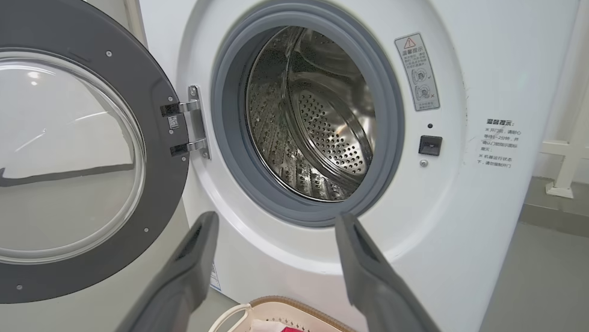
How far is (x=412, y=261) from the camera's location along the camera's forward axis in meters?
0.385

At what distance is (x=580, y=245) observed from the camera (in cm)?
84.5

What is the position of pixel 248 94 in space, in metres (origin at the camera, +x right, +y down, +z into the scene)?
(-0.088, -0.133, 0.548)

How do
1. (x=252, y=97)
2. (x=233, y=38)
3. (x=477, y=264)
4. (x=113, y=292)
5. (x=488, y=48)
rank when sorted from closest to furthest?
(x=488, y=48)
(x=477, y=264)
(x=233, y=38)
(x=252, y=97)
(x=113, y=292)

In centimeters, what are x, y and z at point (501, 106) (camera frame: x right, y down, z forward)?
(18.8, -5.4, 28.2)

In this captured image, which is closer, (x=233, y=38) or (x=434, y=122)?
(x=434, y=122)

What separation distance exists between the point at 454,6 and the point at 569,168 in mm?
908

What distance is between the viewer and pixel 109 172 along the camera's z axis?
42.6cm

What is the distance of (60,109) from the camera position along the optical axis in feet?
1.188

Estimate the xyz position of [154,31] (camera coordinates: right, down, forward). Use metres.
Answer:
(-0.241, -0.233, 0.486)

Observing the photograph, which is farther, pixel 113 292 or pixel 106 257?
pixel 113 292

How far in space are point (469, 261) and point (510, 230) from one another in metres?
0.058

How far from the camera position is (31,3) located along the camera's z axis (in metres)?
0.324

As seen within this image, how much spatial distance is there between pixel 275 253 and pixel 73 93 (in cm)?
40.7

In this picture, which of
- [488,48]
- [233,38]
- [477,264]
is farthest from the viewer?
[233,38]

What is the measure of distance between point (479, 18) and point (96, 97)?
0.458 metres

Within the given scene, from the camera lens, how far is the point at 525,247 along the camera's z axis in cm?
84.8

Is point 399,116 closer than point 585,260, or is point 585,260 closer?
point 399,116

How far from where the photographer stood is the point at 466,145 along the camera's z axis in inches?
12.17

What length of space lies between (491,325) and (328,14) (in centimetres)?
68.2

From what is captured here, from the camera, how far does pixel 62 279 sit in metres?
0.414

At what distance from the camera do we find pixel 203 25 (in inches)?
17.73

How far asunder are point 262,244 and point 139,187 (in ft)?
0.795
